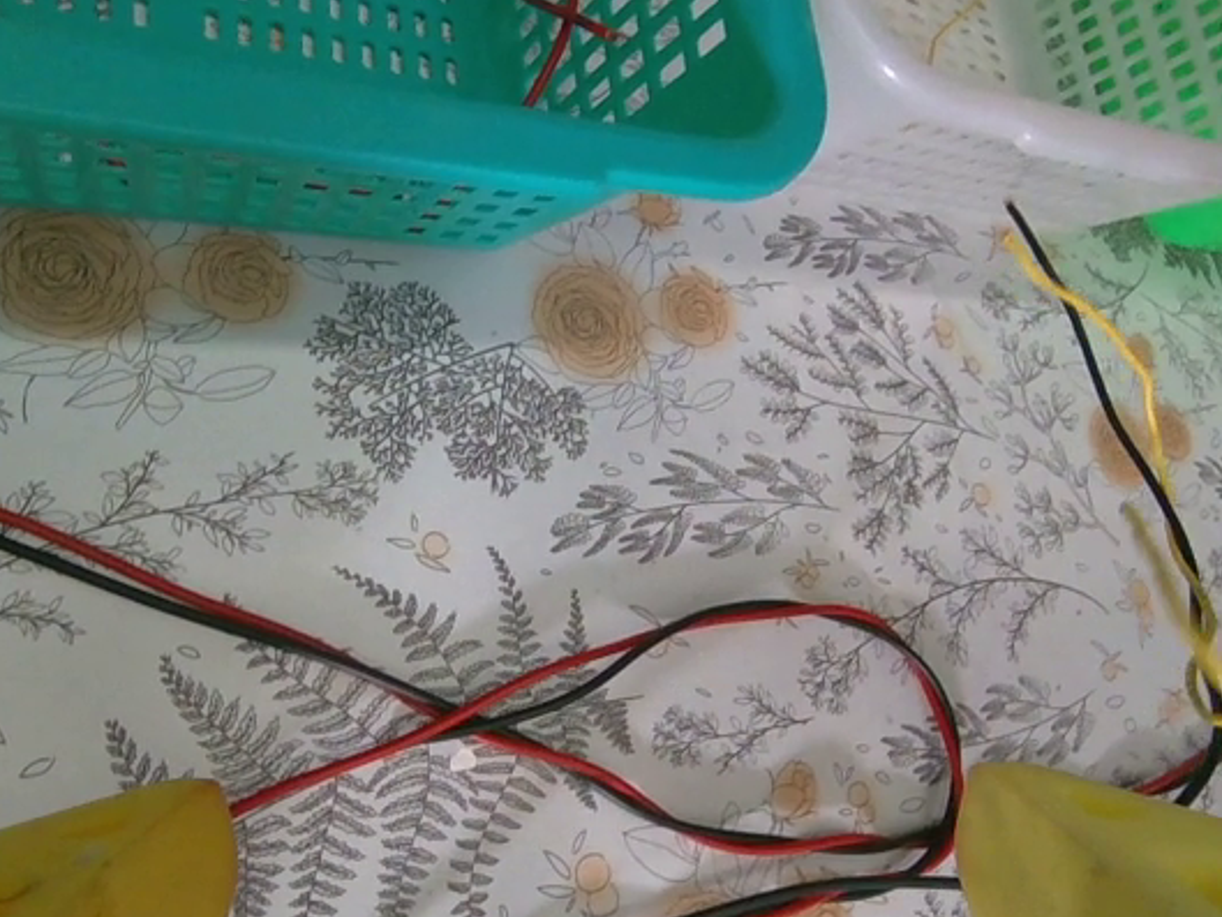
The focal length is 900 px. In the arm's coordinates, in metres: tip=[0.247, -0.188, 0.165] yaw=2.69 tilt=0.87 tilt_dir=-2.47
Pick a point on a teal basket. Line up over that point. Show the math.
Teal basket: pixel (243, 79)
Going straight down, the gripper lands at: (321, 793)
Offset right in the image ≈ -0.041 m
Offset up in the image ≈ 0.110 m
Image right, in the arm's axes = (cos(yaw), sin(yaw)) = (cos(2.69), sin(2.69)) = (-0.900, 0.436)
Image up, in the arm's axes = (-sin(yaw), cos(yaw)) = (-0.436, -0.900)
Move = offset right × image right + offset up × image up = -0.041 × (-0.900, 0.436) + 0.110 × (-0.436, -0.900) = (-0.011, -0.117) m
Target = tip + move = (0.247, -0.188) + (-0.011, -0.117) = (0.236, -0.305) m
Distance to move = √((-0.011)² + (-0.117)²) = 0.118 m
Lined up to begin with (within 0.02 m)? 0.118 ≥ 0.02, so no
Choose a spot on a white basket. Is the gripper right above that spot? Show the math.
White basket: pixel (973, 128)
Going straight down, the gripper lands at: (321, 793)
Offset right in the image ≈ 0.132 m
Offset up in the image ≈ 0.161 m
Image right, in the arm's axes = (cos(yaw), sin(yaw)) = (cos(2.69), sin(2.69)) = (-0.900, 0.436)
Image up, in the arm's axes = (-sin(yaw), cos(yaw)) = (-0.436, -0.900)
Move = offset right × image right + offset up × image up = 0.132 × (-0.900, 0.436) + 0.161 × (-0.436, -0.900) = (-0.189, -0.087) m
Target = tip + move = (0.247, -0.188) + (-0.189, -0.087) = (0.058, -0.275) m
Distance to move = √((-0.189)² + (-0.087)²) = 0.208 m
Lined up (within 0.02 m)? 0.208 ≥ 0.02, so no
